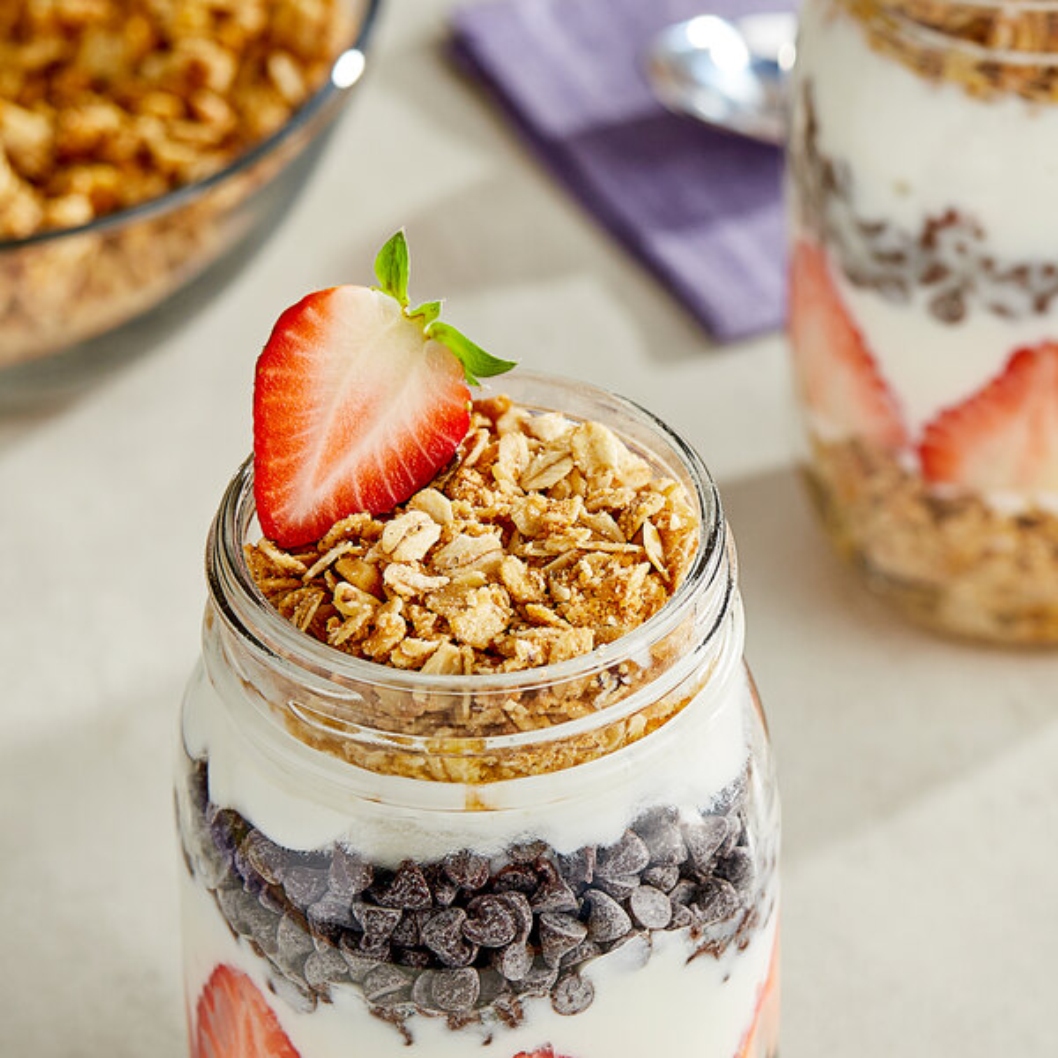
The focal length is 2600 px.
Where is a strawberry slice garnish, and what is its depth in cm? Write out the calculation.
Pixel: (357, 404)
Endpoints: (272, 538), (406, 245)
Size in the image = sqrt((406 - 272)^2 + (538 - 245)^2) = 322 px
Physical size ≈ 4.1 cm
Depth = focal length * physical size / size in the image = 2600 * 4.1 / 322 = 33.1 cm
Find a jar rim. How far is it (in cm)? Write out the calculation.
Pixel: (355, 672)
Endpoints: (221, 616), (725, 528)
Size in the image = sqrt((725 - 221)^2 + (616 - 528)^2) = 512 px
Physical size ≈ 6.3 cm
Depth = focal length * physical size / size in the image = 2600 * 6.3 / 512 = 32.0 cm
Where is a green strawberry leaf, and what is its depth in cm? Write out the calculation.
Pixel: (468, 353)
Endpoints: (427, 327), (501, 372)
Size in the image = sqrt((501 - 427)^2 + (372 - 327)^2) = 87 px
Physical size ≈ 1.1 cm
Depth = focal length * physical size / size in the image = 2600 * 1.1 / 87 = 32.9 cm
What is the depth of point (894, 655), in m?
0.480
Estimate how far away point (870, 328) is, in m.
0.451
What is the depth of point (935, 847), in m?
0.443
